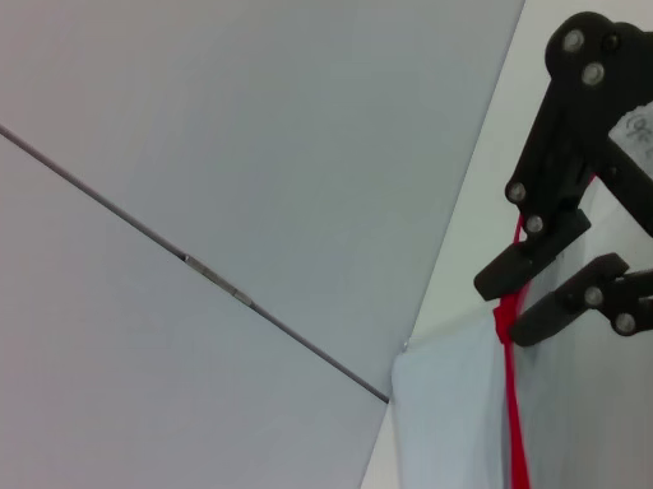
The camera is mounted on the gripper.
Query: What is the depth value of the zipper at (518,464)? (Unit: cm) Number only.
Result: 37.7
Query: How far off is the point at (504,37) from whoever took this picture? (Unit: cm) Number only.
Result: 57.6
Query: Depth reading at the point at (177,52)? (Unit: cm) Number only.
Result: 38.3
